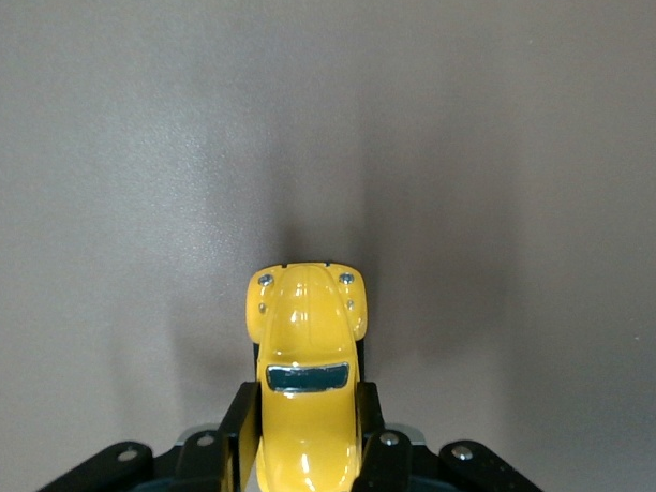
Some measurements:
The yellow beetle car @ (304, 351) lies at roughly 14.6 cm from the camera.
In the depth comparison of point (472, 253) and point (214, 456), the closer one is point (214, 456).
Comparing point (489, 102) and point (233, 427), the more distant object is point (489, 102).
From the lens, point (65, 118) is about 16.2 cm away.
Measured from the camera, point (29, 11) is 15.8 cm away.
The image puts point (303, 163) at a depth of 17.2 cm.
